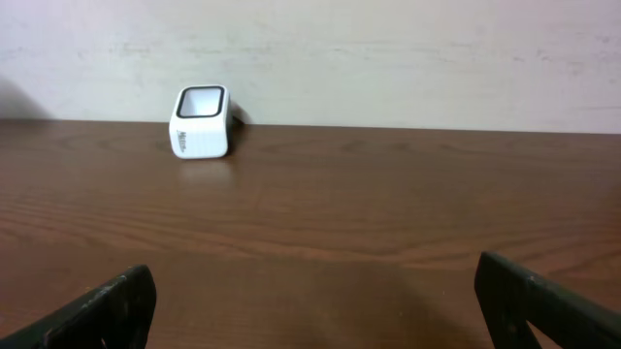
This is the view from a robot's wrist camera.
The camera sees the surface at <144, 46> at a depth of 0.57 m.
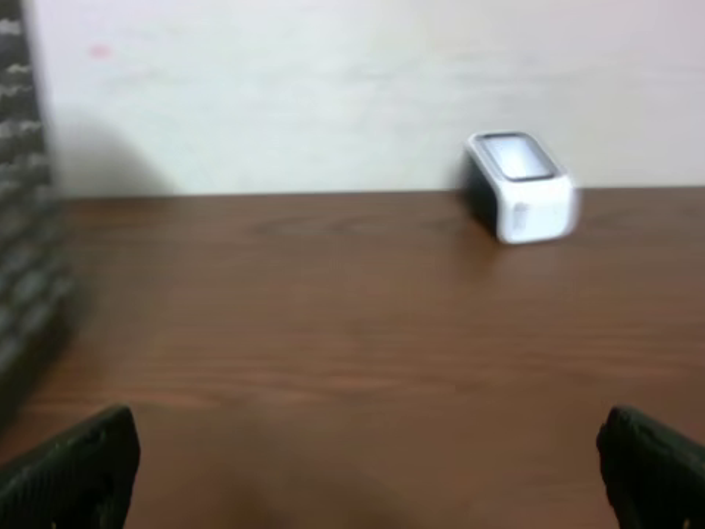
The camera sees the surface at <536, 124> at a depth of 0.59 m.
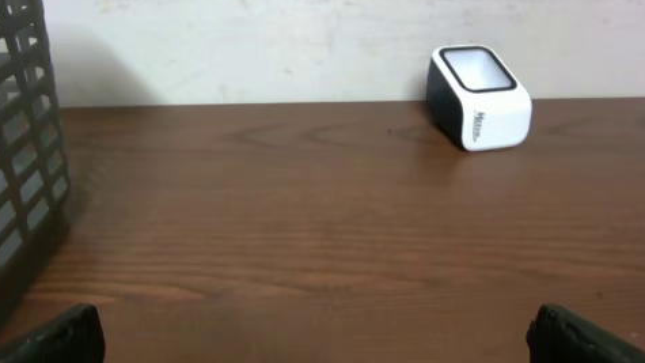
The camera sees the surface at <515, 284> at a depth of 0.34 m.
